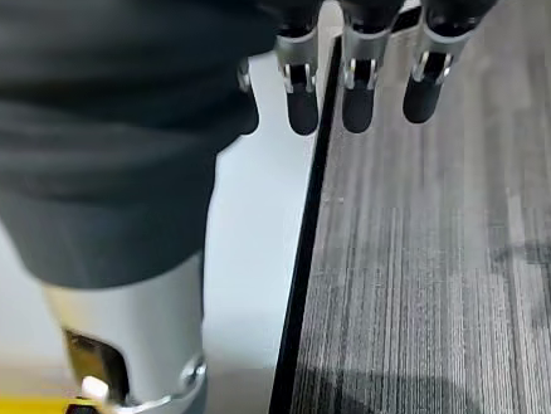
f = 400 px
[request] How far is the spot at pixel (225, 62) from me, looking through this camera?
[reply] 5.1 cm
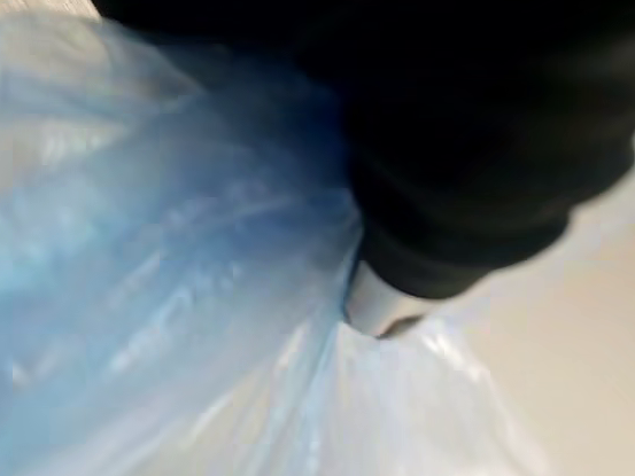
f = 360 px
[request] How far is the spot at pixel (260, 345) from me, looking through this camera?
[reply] 9.3 cm
